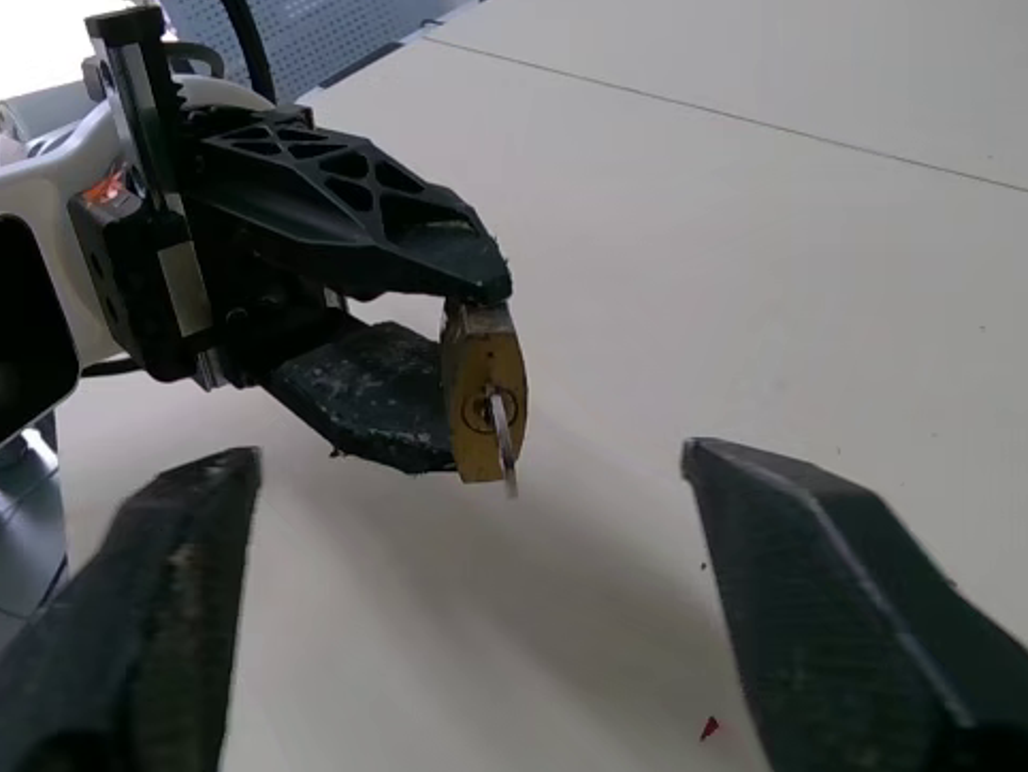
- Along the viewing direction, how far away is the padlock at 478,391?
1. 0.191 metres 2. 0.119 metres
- 2.
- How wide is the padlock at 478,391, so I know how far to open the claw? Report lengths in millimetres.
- 11 millimetres
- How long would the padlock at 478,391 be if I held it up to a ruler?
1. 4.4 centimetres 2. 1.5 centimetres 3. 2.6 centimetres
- 3.
